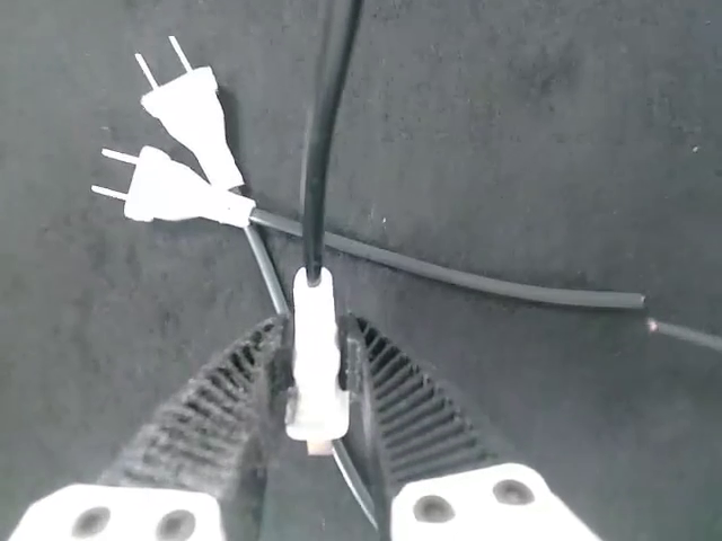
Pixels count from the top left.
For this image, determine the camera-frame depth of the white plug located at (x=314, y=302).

The white plug located at (x=314, y=302) sits about 12.4 cm away.

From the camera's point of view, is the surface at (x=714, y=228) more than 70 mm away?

Yes

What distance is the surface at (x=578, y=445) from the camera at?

Somewhere near 16.7 cm.

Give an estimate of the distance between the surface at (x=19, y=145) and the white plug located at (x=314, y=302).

Looks like 13.4 cm.

